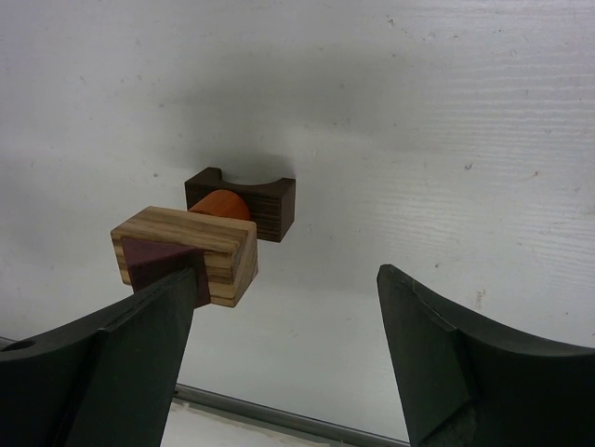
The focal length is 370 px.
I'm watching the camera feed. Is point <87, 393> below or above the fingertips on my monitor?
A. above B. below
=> B. below
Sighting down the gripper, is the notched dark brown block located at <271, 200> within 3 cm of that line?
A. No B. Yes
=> B. Yes
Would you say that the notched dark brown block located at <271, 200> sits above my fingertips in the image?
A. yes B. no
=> A. yes
